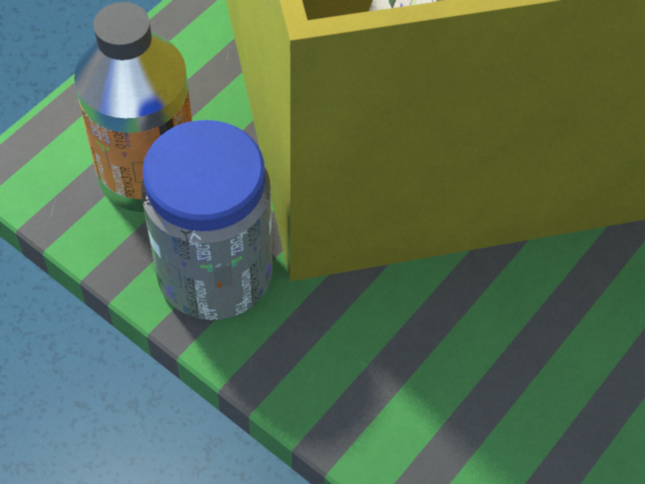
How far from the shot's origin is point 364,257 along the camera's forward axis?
73.1cm

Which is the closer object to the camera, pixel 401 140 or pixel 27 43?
pixel 401 140

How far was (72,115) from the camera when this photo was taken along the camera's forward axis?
0.80m

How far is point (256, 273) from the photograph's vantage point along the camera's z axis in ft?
2.28

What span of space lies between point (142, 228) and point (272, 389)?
0.443ft

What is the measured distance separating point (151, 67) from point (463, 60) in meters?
0.18

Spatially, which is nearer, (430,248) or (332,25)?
(332,25)

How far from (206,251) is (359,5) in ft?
0.91

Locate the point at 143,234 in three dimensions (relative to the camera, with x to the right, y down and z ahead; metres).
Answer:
(-0.110, -0.005, 0.751)

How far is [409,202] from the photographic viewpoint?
0.69 meters

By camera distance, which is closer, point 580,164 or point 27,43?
point 580,164

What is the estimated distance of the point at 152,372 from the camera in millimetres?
1517

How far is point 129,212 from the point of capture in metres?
0.76

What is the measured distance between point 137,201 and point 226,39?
0.488ft

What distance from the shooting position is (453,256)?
2.454 feet

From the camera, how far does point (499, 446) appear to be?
2.245 feet

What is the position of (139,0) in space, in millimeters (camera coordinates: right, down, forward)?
(-275, -362, 1834)
